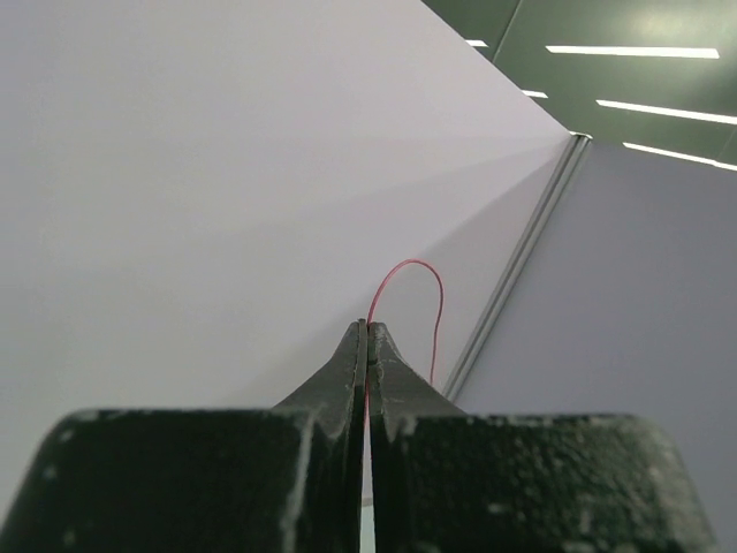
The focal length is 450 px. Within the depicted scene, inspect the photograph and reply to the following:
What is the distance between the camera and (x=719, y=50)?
5.418ft

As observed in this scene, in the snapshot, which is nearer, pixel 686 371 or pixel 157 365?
pixel 157 365

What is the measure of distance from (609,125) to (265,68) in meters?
1.806

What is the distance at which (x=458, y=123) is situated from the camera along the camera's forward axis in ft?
2.497

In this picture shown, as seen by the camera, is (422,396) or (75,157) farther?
(75,157)

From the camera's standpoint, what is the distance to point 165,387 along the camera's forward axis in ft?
2.135

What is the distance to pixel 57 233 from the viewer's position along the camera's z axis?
50.0 cm

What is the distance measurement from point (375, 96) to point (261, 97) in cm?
17.3

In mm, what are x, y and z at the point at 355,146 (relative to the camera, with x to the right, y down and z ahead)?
(-26, -198, 667)

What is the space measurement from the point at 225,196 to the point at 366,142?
0.226 m

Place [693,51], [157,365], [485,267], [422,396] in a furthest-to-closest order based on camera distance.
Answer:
[693,51] > [485,267] > [157,365] > [422,396]

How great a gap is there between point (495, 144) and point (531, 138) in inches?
4.05

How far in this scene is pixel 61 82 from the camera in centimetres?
45.0

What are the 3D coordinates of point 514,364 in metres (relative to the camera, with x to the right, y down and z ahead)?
(0.310, 0.184, 0.981)

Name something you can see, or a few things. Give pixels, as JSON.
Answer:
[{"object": "red cable", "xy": [440, 282]}]

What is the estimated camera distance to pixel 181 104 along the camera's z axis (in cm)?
51.8

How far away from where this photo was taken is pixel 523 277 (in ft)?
3.328

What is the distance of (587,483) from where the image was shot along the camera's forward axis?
3.1 centimetres
